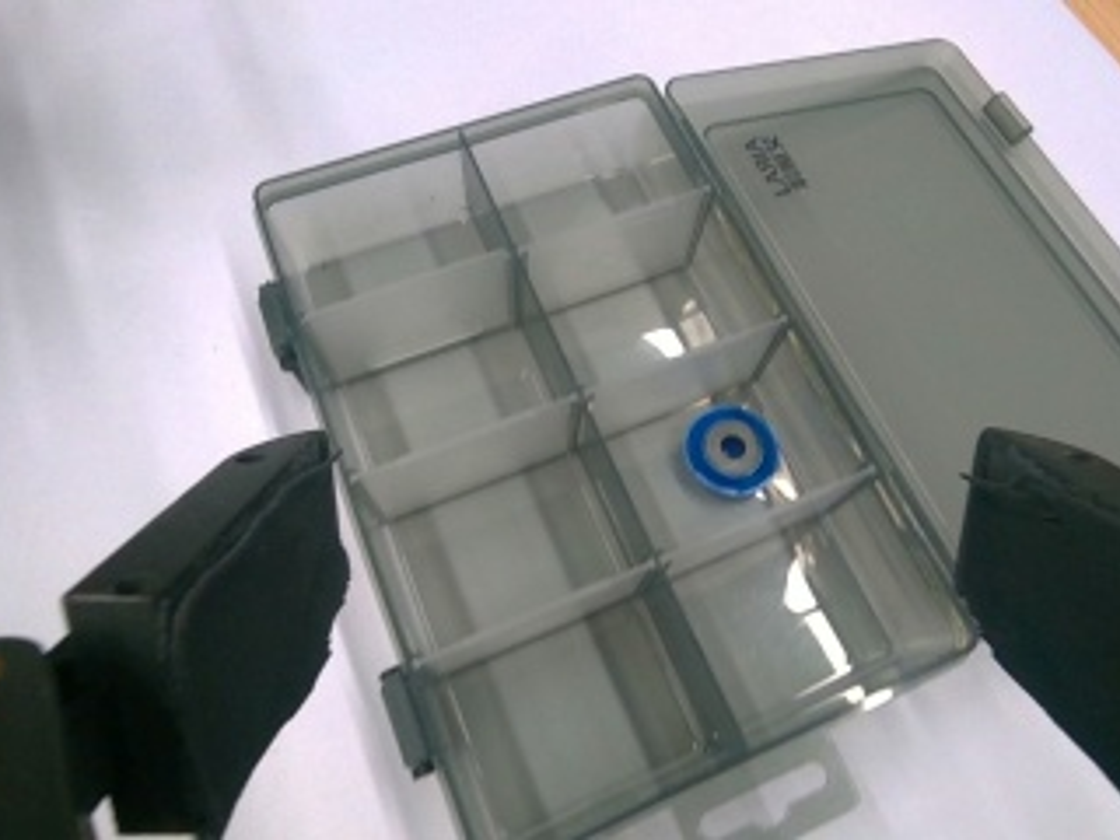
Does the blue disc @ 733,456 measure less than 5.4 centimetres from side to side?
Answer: Yes.
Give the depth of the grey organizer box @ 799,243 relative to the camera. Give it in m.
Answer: 0.27
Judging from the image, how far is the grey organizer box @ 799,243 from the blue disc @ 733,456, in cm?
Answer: 8
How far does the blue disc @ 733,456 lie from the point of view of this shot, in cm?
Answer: 24
